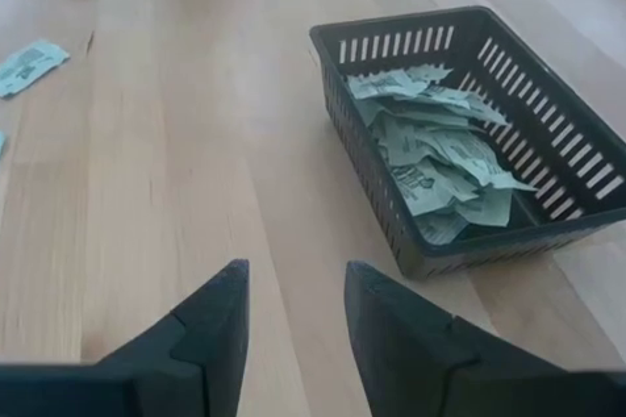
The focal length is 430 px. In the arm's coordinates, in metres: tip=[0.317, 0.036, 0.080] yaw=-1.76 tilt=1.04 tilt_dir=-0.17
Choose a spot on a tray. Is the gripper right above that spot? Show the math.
Tray: pixel (614, 176)
Where the gripper would land: (293, 393)
Offset right in the picture ≈ 0.147 m
Offset up in the picture ≈ 0.078 m
Picture right, in the arm's axes = (cos(yaw), sin(yaw)) = (cos(-1.76), sin(-1.76)) = (-0.188, -0.982)
Picture up, in the arm's axes = (-sin(yaw), cos(yaw)) = (0.982, -0.188)
Move = offset right * picture right + offset up * picture up = 0.147 * (-0.188, -0.982) + 0.078 * (0.982, -0.188) = (0.049, -0.159) m
Goal = tip + move = (0.317, 0.036) + (0.049, -0.159) = (0.366, -0.123) m
Distance to move = sqrt(0.049^2 + (-0.159)^2) = 0.166 m
Lined up (within 0.02 m)? 0.166 >= 0.02, so no
